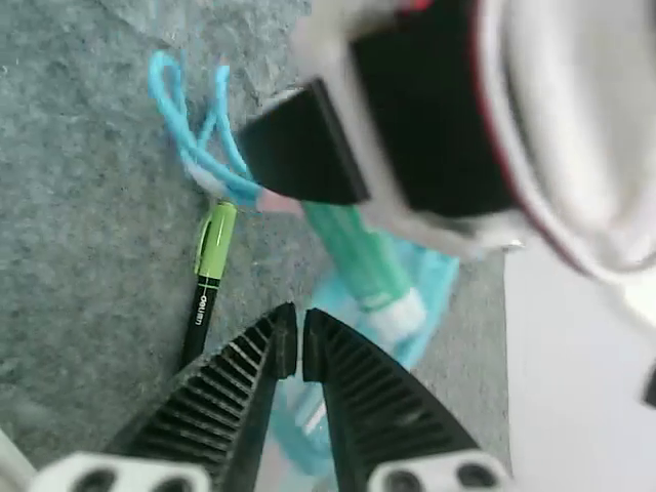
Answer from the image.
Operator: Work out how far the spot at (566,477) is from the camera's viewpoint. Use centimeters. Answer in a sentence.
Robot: The spot at (566,477) has a depth from the camera of 55 cm.
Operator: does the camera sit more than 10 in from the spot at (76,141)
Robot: No
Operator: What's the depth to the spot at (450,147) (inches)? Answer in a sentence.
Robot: Looking through the camera, the spot at (450,147) is about 3 in away.
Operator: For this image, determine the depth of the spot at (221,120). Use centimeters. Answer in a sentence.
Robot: In this image, the depth of the spot at (221,120) is roughly 24 cm.
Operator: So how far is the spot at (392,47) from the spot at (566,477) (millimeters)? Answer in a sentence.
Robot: The estimated distance from the spot at (566,477) to the spot at (392,47) is 622 mm.
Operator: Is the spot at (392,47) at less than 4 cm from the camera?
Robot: No
